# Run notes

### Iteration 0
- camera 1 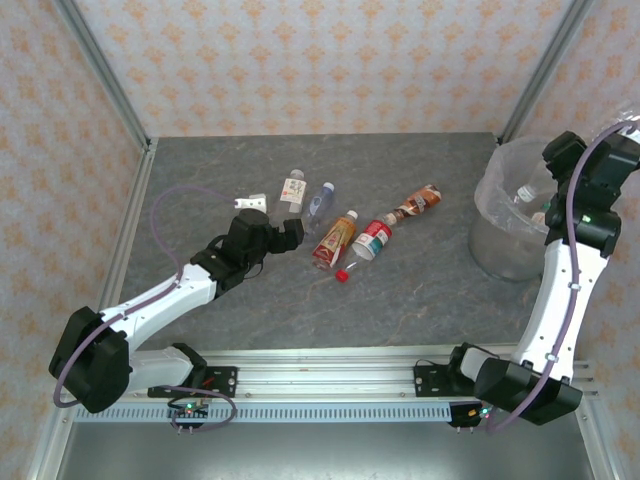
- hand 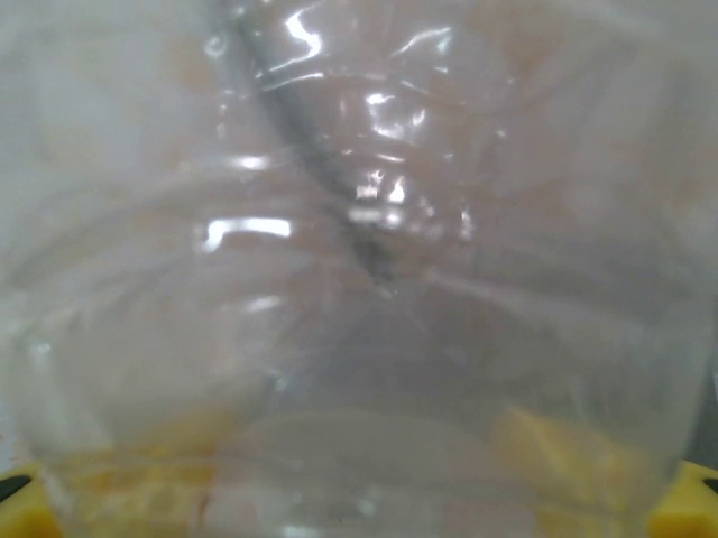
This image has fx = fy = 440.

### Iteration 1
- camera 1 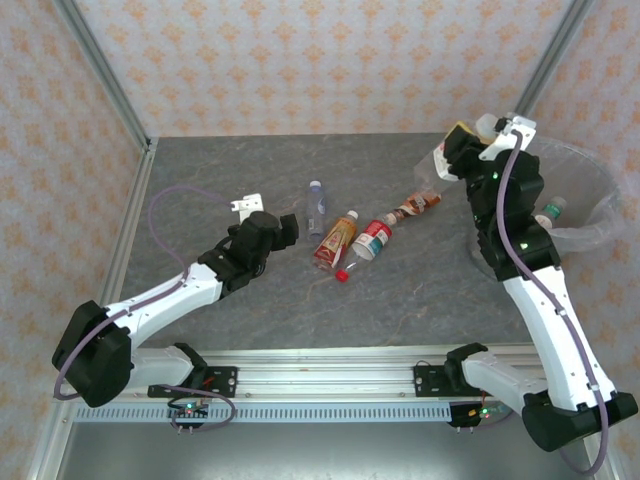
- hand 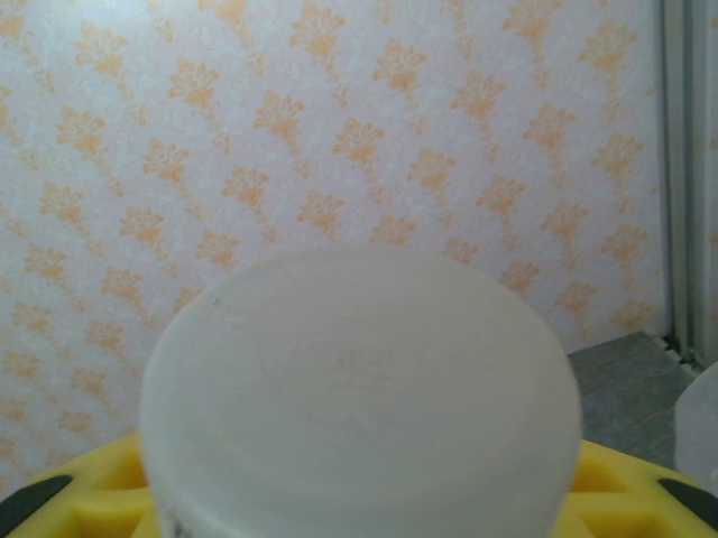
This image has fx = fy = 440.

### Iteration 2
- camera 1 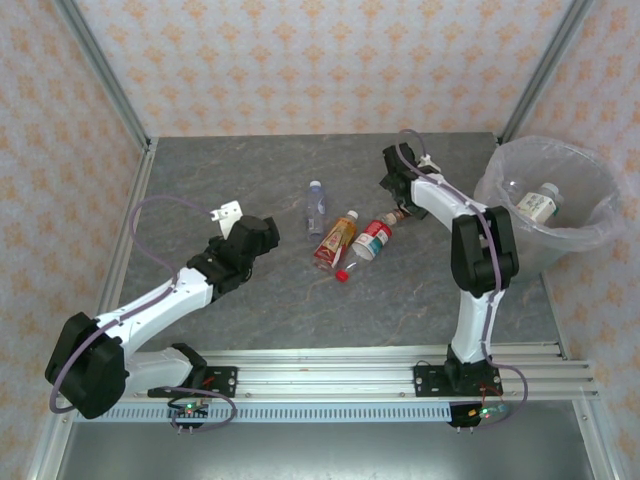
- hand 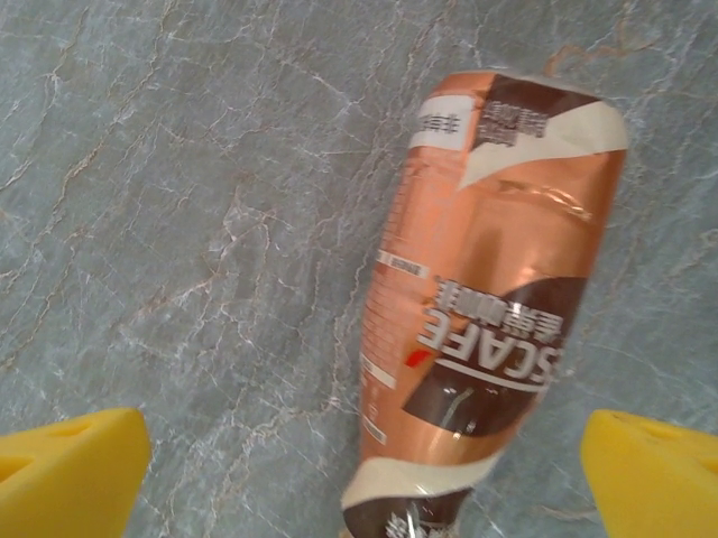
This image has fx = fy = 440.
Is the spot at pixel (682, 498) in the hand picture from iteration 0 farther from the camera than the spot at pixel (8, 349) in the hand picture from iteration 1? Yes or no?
no
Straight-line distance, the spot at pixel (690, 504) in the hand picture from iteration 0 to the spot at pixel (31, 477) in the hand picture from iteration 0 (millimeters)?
93 millimeters
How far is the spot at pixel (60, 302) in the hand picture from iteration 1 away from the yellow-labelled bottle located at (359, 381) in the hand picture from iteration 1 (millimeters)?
667 millimeters
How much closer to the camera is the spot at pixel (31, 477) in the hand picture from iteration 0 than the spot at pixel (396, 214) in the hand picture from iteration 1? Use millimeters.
484 millimeters
